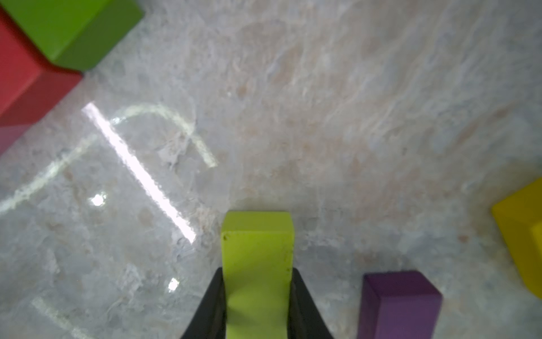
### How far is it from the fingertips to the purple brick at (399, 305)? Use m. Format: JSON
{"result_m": 0.066}

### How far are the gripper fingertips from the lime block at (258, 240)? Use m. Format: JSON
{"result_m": 0.030}

